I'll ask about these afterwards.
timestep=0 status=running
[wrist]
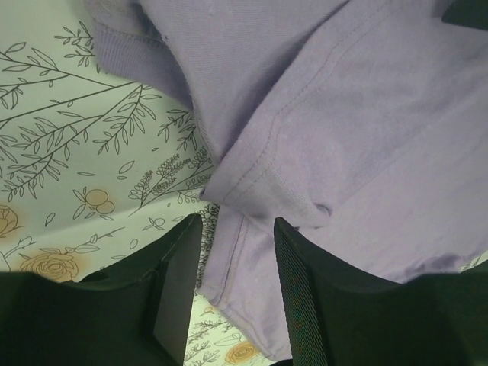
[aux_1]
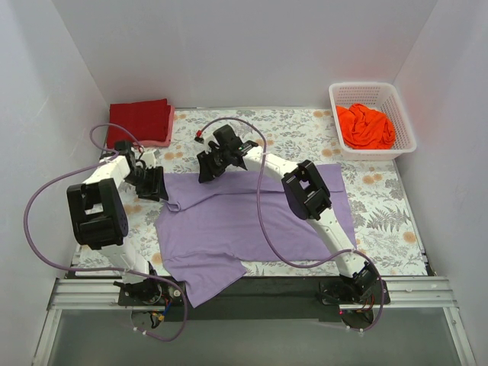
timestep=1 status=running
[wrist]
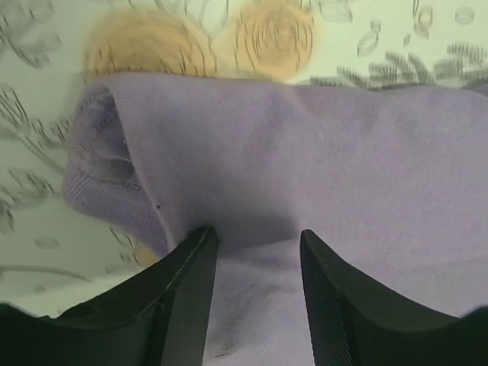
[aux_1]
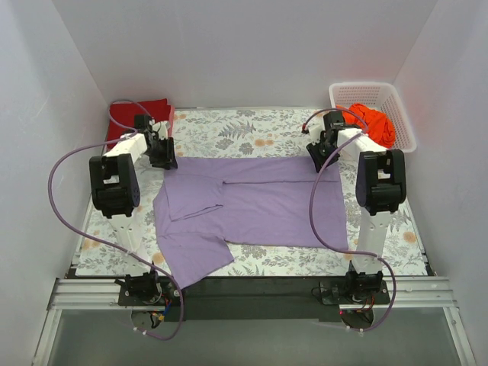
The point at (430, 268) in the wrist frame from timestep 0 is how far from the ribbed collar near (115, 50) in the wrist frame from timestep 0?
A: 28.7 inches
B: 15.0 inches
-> B
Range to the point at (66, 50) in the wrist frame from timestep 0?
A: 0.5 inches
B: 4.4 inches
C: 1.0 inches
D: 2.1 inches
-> B
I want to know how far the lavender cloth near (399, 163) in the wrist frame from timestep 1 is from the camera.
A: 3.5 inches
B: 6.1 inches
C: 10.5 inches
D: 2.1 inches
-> B
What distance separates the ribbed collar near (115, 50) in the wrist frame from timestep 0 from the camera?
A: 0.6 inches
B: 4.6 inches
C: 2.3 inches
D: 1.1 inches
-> B
